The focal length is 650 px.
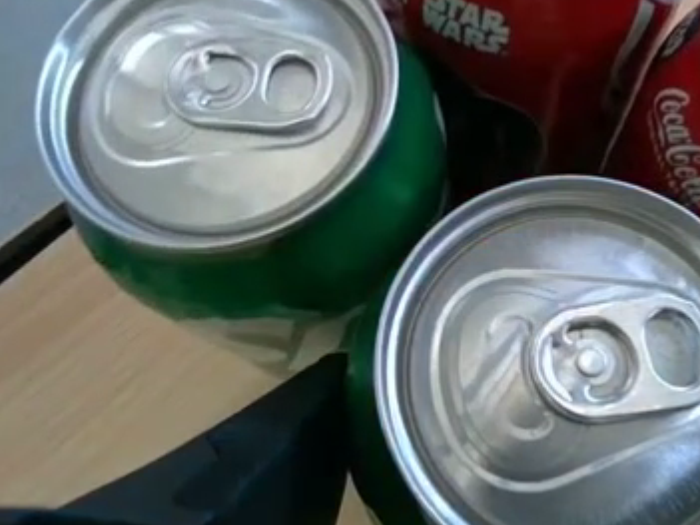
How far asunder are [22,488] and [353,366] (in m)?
0.178

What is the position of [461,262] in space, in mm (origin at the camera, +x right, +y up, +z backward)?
(14, 0, -82)

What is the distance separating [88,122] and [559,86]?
0.078 meters

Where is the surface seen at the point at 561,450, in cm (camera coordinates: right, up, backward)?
(2.4, -2.1, -7.0)

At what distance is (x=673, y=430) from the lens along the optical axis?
69 mm

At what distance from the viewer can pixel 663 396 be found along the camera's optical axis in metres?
0.069

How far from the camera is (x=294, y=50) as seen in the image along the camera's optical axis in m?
0.098

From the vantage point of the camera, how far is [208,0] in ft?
0.344

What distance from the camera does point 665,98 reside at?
0.101 metres

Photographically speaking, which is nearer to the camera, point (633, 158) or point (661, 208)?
point (661, 208)

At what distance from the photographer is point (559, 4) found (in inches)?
4.09

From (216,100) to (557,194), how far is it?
50 mm

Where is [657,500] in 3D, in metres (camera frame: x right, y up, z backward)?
(0.034, -0.027, -0.067)

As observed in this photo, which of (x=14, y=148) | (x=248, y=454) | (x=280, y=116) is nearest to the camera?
(x=248, y=454)

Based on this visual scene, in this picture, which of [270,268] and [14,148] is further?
[14,148]

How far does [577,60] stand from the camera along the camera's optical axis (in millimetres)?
110

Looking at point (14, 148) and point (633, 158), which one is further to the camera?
point (14, 148)

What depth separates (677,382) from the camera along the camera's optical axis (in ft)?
0.234

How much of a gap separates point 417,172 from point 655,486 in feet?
0.187

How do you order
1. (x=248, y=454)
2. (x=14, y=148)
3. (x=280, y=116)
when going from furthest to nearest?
(x=14, y=148) → (x=280, y=116) → (x=248, y=454)

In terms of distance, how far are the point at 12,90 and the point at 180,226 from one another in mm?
1469

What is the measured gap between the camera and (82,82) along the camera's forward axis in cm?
10.4

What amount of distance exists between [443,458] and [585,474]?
0.63 inches
